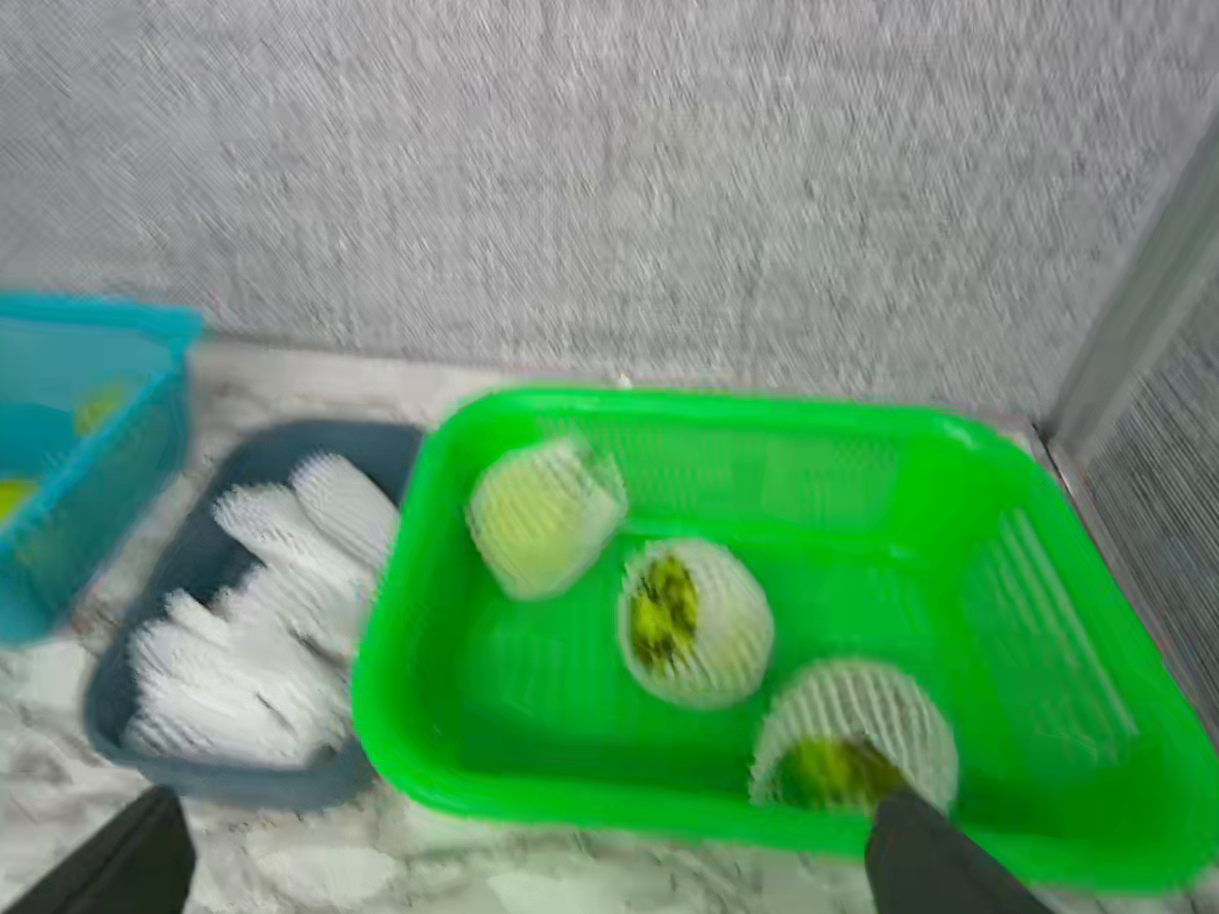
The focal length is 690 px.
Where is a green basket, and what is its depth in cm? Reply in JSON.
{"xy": [908, 536], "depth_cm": 48.0}
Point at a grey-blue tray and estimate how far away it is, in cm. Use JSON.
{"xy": [205, 561], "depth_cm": 46.2}
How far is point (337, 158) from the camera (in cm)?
58.1
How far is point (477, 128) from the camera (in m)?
0.539
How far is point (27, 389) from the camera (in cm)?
59.8
